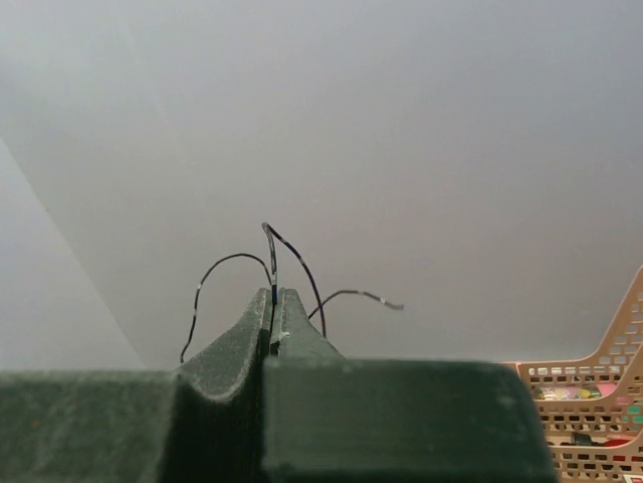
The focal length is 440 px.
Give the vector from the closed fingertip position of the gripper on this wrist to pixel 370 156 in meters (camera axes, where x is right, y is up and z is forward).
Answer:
(0.096, 0.160, 0.582)

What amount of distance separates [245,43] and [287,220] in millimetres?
313

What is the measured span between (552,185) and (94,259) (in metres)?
0.948

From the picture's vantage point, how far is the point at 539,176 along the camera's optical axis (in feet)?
2.247

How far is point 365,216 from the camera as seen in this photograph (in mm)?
787

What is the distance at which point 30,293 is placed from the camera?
0.880 m

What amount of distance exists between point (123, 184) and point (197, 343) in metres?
0.425

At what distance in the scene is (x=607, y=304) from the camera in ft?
2.501

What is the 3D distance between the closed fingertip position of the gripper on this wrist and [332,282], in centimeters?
72.9

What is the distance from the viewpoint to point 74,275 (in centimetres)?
98.8

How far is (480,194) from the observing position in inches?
28.31

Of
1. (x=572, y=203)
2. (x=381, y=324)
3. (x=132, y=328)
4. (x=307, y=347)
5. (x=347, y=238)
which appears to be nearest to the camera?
(x=307, y=347)

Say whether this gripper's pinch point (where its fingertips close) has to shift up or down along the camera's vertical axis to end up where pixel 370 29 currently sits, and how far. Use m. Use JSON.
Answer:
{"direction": "up", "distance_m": 0.326}

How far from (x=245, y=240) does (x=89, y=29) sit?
0.464 meters

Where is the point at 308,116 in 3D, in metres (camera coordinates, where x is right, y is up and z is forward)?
(-0.022, 0.206, 0.720)

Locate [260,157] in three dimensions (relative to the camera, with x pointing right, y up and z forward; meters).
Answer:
(-0.110, 0.150, 0.776)

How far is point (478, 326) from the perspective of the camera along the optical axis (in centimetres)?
84.3

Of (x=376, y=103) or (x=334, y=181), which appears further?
(x=334, y=181)

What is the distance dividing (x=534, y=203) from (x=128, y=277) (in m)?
0.858

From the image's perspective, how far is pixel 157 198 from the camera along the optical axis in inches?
34.34

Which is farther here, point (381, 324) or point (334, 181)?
point (381, 324)

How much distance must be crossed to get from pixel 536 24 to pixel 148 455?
0.700m

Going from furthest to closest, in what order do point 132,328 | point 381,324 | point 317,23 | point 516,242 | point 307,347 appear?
point 132,328 > point 381,324 > point 516,242 > point 317,23 > point 307,347

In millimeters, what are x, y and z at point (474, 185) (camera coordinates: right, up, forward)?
(245, 89, 714)

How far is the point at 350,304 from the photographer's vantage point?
0.889 m

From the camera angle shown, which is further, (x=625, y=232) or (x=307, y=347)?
(x=625, y=232)

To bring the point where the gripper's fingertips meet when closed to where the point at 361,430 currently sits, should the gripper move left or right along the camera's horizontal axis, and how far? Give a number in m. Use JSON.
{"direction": "right", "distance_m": 0.019}
